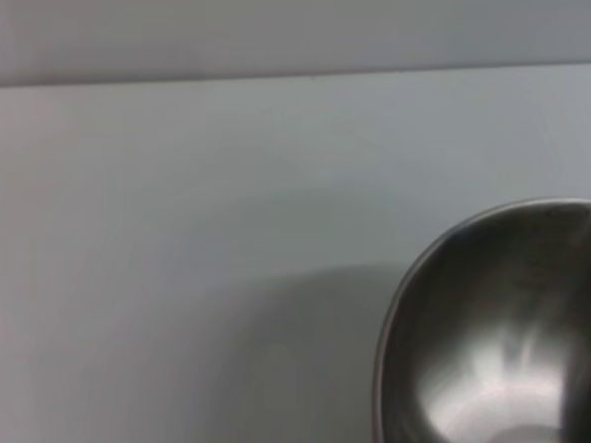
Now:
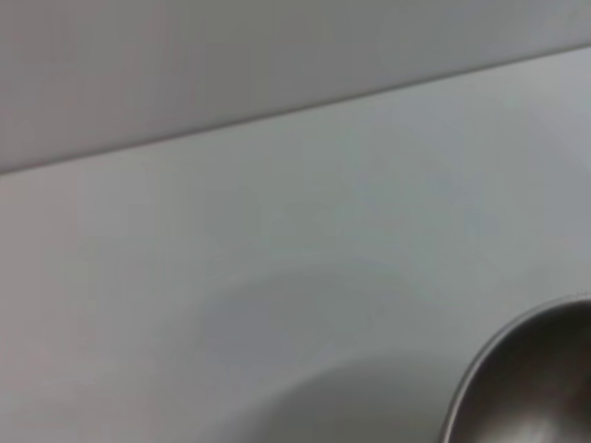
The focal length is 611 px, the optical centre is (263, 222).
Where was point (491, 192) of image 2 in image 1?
out of view
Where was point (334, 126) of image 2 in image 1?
[572, 73]
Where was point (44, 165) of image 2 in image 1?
[338, 70]
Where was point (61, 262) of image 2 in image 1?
[350, 134]
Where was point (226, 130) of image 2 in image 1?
[478, 64]
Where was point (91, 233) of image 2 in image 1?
[371, 119]
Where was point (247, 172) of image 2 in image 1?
[494, 96]
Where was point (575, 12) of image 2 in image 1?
out of view
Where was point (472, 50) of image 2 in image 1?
out of view
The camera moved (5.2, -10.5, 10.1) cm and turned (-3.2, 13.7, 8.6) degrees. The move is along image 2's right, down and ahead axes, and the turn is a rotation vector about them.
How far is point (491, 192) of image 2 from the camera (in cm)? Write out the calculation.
Match in image 1: out of view, so can't triangulate
Depth ≈ 40.8 cm
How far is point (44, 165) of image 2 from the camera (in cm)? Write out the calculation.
Match in image 1: (338, 70)
Lens distortion: small
Corrected for the turn = (338, 70) rotated by (3.2, -13.7, -8.6) degrees = (165, 34)
Shift in y = 34 - 165 = -131 px
Pixels from centre = 34 - 222 = -188 px
Depth = (focal length * move down - pixels from centre * move ahead) / shift = (611 * (-10.5) - (-188) * 10.1) / (-131) = (-6415.5 - (-1898.8)) / (-131) = -4516.7 / (-131) = 34.5 cm
